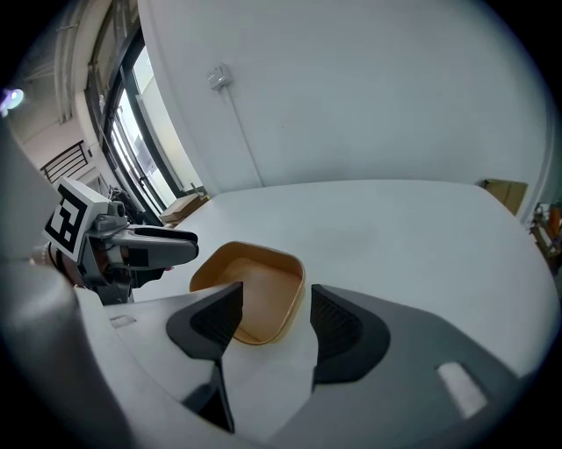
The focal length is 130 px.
**depth from camera for the container at pixel [249, 294]
Answer in millimeters.**
199

**Distance to the spot at pixel [261, 120] exceeds distance to the spot at pixel [398, 234] by how much? Answer in millimeters.**
226

**Give me the direct distance from the spot at pixel [355, 131] to the container at pixel [249, 294]. Answer in millimeters.**
533

